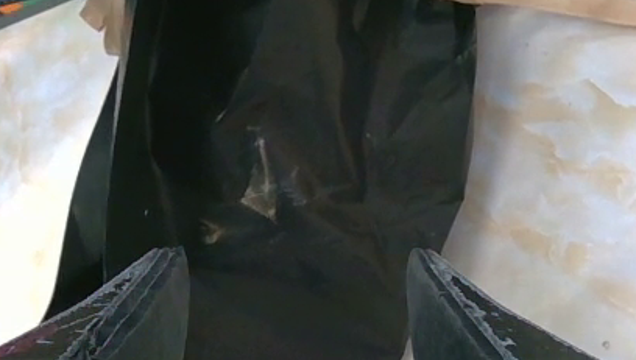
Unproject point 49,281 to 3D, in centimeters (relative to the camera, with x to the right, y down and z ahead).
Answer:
(-14.0, 5.3, 35.0)

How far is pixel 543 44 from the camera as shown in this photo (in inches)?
10.39

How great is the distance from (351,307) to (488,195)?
0.071 metres

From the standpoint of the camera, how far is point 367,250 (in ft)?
0.755

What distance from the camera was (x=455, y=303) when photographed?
10.8cm

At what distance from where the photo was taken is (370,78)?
22.9 centimetres

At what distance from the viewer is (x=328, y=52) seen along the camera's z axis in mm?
216

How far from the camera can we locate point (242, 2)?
8.04 inches

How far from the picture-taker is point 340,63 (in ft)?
0.720

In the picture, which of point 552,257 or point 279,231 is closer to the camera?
point 279,231

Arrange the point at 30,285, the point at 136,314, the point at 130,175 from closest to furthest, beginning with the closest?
the point at 136,314, the point at 130,175, the point at 30,285

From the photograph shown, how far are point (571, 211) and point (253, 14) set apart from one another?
132 millimetres

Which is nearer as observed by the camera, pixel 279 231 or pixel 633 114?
pixel 279 231

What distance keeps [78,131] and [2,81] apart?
0.084m

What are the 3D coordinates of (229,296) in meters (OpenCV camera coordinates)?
(-0.028, 0.037, 0.212)

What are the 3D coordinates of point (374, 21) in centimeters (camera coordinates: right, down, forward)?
(1.9, -5.4, 22.9)

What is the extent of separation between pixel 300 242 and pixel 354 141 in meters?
0.038

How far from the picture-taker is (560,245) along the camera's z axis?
0.242 m

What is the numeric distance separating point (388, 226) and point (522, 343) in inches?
5.62

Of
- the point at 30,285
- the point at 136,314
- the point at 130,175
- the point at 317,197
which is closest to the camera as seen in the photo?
the point at 136,314

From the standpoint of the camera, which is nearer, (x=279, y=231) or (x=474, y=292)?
(x=474, y=292)

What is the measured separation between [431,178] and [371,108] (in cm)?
3.3

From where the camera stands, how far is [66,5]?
40.5 centimetres
